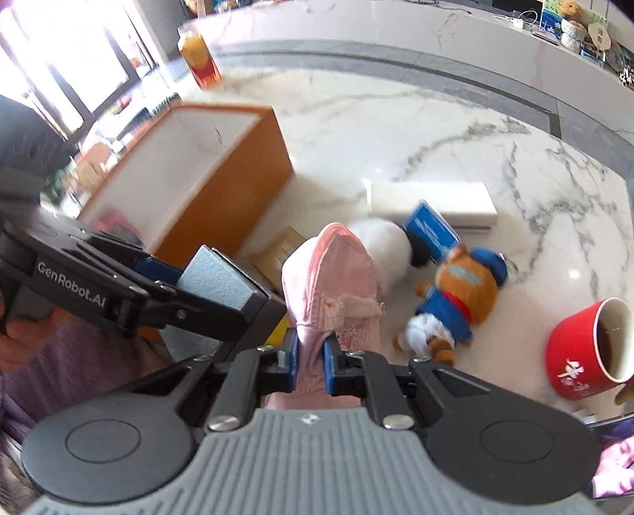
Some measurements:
Report the depth value at the pink cloth seen at (333, 285). Round it. In this image, the depth of the pink cloth seen at (333, 285) is roughly 0.14 metres.
Find the distance between the white marble table seen at (455, 131) and the camera. Round it. The white marble table seen at (455, 131) lies at roughly 0.40 metres from the camera.
In three-dimensional space, how far apart are the white marble table seen at (455, 131) and the pink cloth seen at (333, 285)? Round it. As the crow flies, the white marble table seen at (455, 131) to the pink cloth seen at (333, 285) is 0.40 metres.
